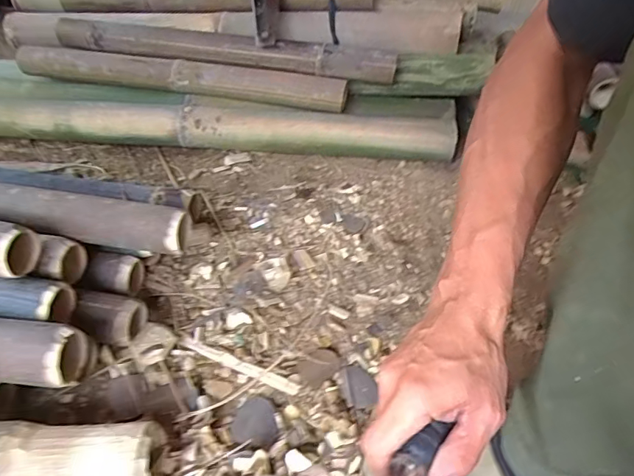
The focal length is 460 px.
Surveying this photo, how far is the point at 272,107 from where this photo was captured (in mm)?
844

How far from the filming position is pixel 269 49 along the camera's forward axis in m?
0.814

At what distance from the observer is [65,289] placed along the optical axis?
0.476 meters

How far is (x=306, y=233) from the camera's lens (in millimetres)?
699

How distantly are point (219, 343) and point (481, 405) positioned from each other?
32.8 cm

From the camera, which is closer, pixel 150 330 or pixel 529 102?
pixel 529 102

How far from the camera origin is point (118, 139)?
857mm

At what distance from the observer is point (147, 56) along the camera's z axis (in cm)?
85.7

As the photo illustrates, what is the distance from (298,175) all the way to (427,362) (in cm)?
59.0

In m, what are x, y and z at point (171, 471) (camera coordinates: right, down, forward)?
(-0.135, 0.216, 0.419)

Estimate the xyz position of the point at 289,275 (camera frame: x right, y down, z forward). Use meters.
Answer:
(-0.039, 0.052, 0.625)

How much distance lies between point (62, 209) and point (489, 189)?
0.457 metres

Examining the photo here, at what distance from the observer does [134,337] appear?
0.523 m

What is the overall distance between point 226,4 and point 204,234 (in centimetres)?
49.5

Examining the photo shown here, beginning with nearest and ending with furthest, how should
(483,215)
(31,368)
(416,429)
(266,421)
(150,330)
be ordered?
(416,429)
(483,215)
(31,368)
(266,421)
(150,330)

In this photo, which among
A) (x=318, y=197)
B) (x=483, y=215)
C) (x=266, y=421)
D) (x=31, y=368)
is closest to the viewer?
(x=483, y=215)

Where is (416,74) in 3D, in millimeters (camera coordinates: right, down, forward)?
(183, -303, 859)

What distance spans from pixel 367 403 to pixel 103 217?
360 millimetres

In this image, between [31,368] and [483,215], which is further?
[31,368]

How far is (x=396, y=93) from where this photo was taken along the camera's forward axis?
0.888 metres

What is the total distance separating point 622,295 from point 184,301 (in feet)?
1.572

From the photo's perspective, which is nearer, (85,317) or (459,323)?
(459,323)

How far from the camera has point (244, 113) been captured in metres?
0.843
